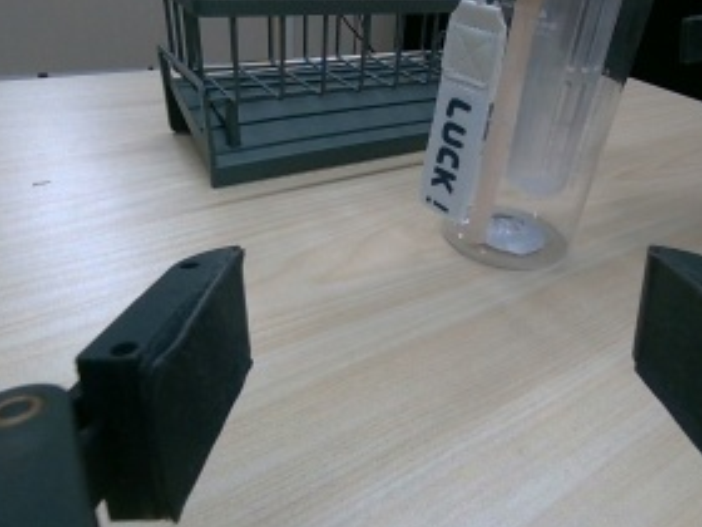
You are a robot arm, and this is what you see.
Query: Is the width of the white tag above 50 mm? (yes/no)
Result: No.
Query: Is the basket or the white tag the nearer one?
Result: The white tag.
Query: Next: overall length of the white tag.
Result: 95 mm.
